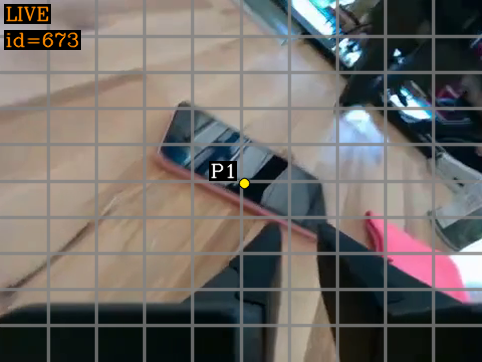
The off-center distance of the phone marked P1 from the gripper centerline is 3.2 cm left.
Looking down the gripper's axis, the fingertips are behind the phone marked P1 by 13.8 cm.
